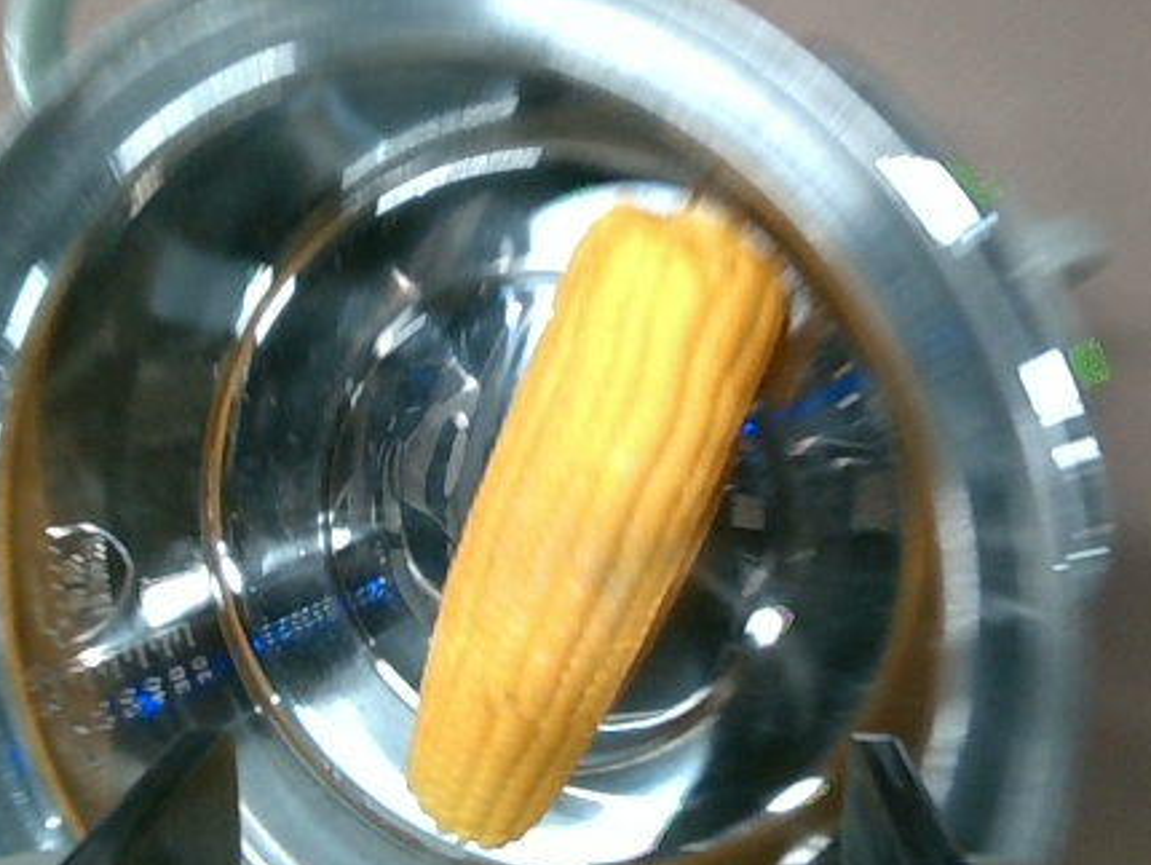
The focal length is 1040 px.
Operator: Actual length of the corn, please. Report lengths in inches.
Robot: 5.9
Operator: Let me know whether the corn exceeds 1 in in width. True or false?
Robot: true
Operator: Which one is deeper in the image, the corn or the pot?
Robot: corn
